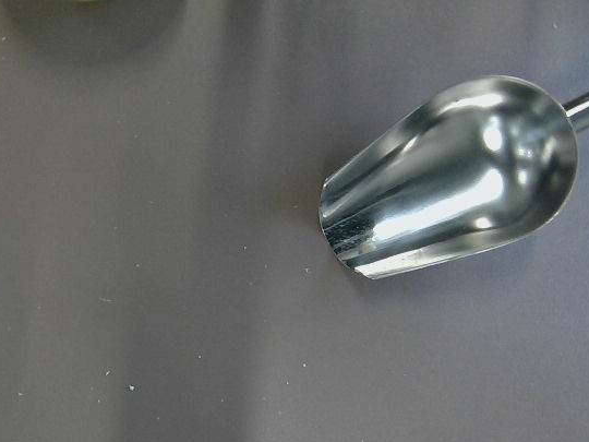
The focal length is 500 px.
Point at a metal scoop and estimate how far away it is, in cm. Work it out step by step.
Pixel: (476, 169)
Edge pixels: (441, 93), (482, 251)
Apparent size = √((482 - 441)² + (251 - 93)²) = 163 px
Real size ≈ 9.7 cm
Distance from the camera = focal length · real size / apparent size = 500 · 9.7 / 163 = 29.8 cm
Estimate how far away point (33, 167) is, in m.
0.352
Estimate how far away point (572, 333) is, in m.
0.318
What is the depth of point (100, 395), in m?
0.343
